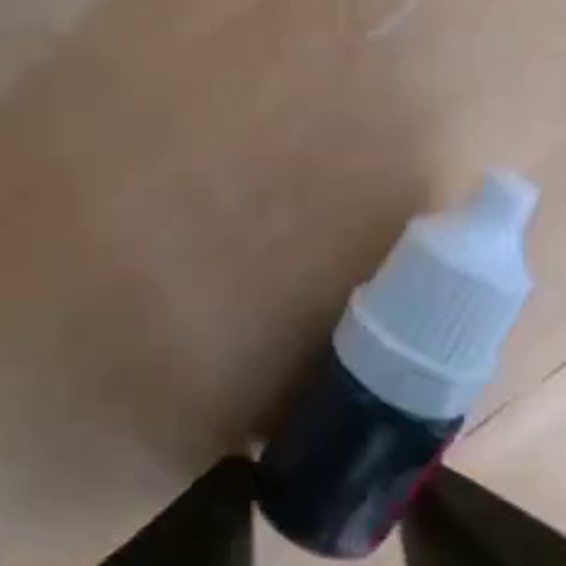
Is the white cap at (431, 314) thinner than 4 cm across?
yes
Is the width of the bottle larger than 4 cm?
no
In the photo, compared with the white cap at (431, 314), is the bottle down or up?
down
